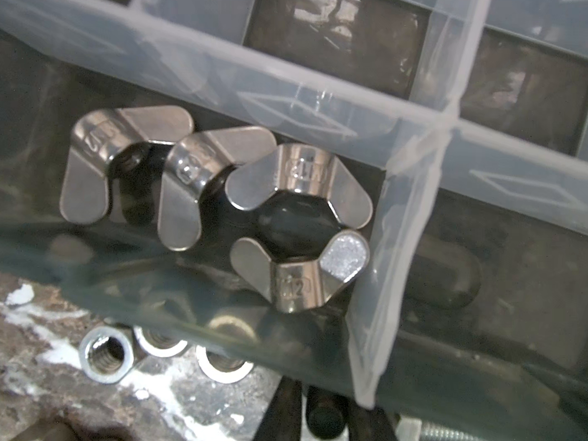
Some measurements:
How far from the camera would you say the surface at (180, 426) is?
Approximately 0.127 m

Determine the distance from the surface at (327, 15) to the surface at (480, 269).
Approximately 0.118 m

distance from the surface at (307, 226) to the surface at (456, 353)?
Approximately 0.080 m

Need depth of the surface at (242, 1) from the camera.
Approximately 0.110 m

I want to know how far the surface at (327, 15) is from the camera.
Approximately 0.117 m

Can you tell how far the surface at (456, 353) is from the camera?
Approximately 0.111 m

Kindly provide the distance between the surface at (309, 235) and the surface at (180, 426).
Approximately 0.095 m

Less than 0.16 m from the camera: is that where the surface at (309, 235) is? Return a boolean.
True

